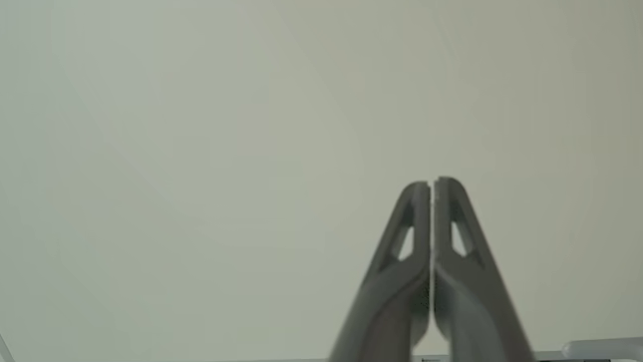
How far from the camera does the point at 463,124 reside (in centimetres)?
67.2

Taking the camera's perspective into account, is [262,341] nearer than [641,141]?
No

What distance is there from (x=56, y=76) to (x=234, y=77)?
0.744 ft

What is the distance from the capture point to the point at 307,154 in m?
0.727

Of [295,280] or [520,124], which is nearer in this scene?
[520,124]

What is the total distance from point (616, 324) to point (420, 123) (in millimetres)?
542

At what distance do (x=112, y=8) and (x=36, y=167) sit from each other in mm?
267

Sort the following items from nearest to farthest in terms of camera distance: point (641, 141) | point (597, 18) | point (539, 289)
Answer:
point (597, 18) → point (641, 141) → point (539, 289)

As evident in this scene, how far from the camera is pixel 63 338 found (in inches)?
37.49

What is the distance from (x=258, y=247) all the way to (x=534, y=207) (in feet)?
1.448

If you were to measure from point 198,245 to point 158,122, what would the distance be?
0.210m

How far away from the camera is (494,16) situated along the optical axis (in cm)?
59.6

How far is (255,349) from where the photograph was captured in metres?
0.930

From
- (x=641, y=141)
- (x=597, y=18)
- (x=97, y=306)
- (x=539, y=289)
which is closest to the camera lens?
(x=597, y=18)

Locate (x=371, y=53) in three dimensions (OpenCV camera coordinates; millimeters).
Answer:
(66, -170, 643)

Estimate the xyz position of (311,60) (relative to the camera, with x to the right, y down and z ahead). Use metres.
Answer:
(-0.012, -0.161, 0.660)

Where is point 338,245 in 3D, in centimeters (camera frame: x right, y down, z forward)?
(2.9, 10.4, 79.8)

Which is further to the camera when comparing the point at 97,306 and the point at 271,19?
the point at 97,306

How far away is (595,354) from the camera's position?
83.3cm

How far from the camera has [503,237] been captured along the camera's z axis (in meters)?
0.750

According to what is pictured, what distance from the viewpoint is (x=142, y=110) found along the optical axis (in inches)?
28.44

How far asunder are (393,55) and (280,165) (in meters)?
0.232

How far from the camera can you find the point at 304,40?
649mm
